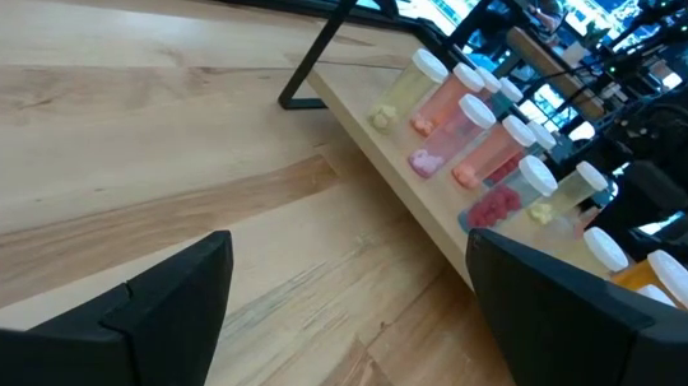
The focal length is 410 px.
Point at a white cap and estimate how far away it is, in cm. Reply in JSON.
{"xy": [602, 243], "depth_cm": 23.6}
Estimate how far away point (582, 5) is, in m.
3.090
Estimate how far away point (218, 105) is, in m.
0.295
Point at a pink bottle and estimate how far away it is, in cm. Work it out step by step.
Pixel: (470, 121)
Opposite edges: (416, 172), (484, 104)
Apparent span = sqrt((484 - 416)^2 + (172 - 104)^2) = 96 px
True span ≈ 6.4 cm
Depth = focal length * true span / apparent span = 410 * 6.4 / 96 = 27.3 cm
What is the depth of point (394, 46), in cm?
60.8
